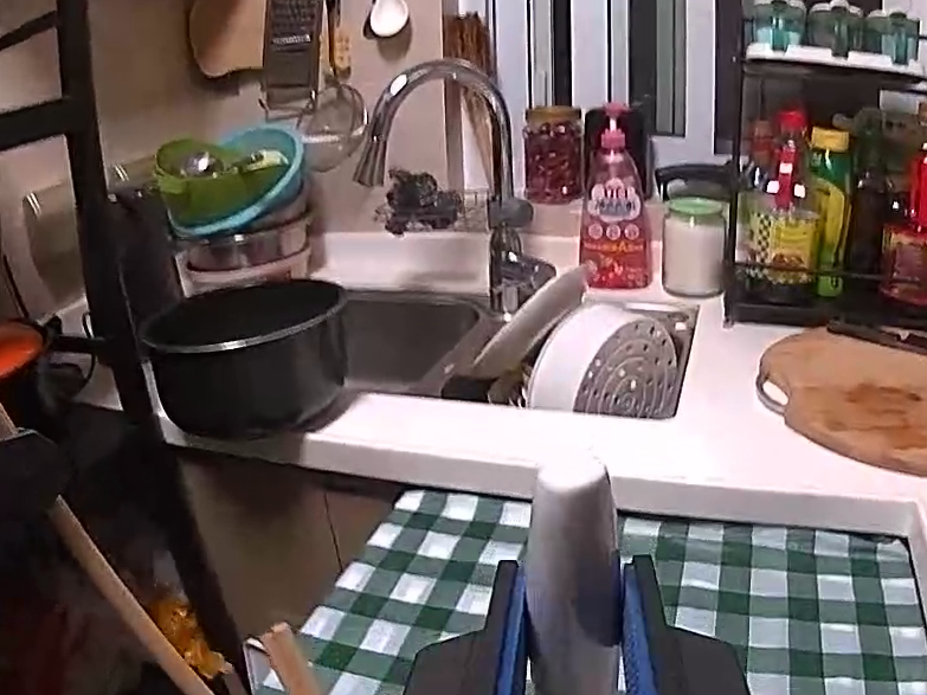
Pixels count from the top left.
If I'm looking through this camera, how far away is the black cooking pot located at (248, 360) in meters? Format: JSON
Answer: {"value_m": 0.619}
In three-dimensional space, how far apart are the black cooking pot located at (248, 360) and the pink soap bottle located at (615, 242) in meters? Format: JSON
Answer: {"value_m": 0.594}
